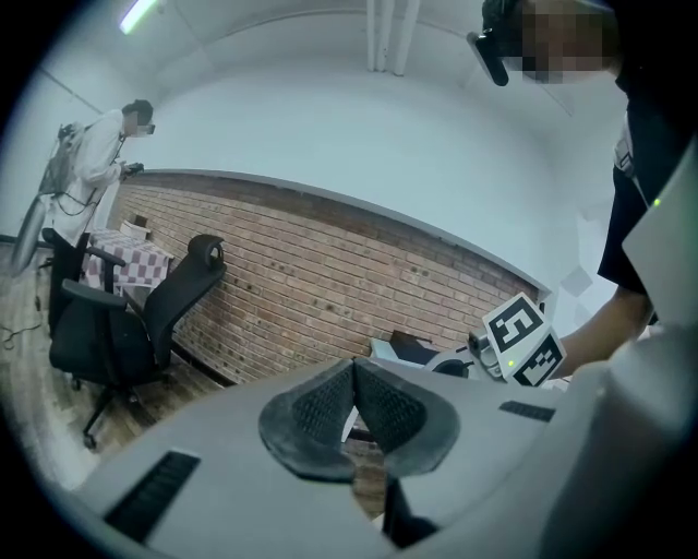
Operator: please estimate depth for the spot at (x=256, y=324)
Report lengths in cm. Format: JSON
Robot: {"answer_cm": 90.3}
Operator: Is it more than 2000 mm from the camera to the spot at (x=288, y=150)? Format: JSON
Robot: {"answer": false}
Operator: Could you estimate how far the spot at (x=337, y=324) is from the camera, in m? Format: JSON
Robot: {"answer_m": 0.903}
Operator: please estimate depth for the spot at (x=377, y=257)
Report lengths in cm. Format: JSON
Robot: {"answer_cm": 91.2}
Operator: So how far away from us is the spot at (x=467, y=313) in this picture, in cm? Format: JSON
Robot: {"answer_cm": 89.9}
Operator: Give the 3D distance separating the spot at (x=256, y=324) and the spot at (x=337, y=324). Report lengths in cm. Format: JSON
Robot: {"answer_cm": 49.9}
